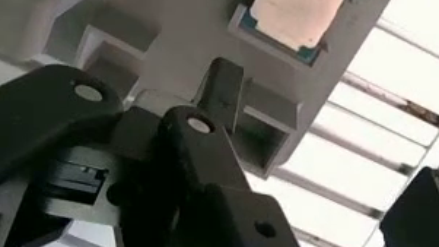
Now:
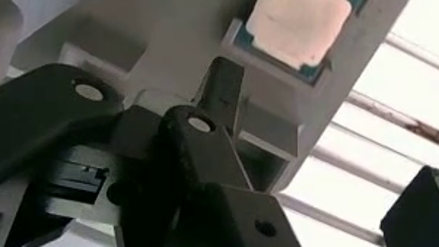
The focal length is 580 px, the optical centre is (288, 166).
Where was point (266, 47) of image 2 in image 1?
[268, 30]
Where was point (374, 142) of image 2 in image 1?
[367, 120]
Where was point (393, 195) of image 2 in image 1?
[384, 169]
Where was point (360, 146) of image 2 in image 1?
[355, 124]
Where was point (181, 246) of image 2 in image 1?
on the gripper
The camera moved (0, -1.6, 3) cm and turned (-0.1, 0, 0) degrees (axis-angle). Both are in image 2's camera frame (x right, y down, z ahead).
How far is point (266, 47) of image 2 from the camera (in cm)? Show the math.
Same point in image 1: (268, 30)
Lens distortion: small
With the camera's turn undone = (268, 30) rotated by (0.1, 0, 0) degrees = (268, 29)
Parallax in y = 29 - 47 = -18 px
Pixels from centre = 29 - 166 = -137 px
Depth = (focal length * move down - pixels from centre * move ahead) / parallax = (580 * (-1.6) - (-137) * 3) / (-18) = (-928 - (-411)) / (-18) = -517 / (-18) = 28.7 cm
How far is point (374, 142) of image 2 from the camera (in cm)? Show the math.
Same point in image 1: (367, 120)
Lens distortion: small
With the camera's turn undone = (367, 120) rotated by (0.1, 0, 0) degrees = (367, 119)
Parallax in y = 119 - 142 = -23 px
Pixels from centre = 119 - 166 = -47 px
Depth = (focal length * move down - pixels from centre * move ahead) / parallax = (580 * (-1.6) - (-47) * 3) / (-23) = (-928 - (-141)) / (-23) = -787 / (-23) = 34.2 cm
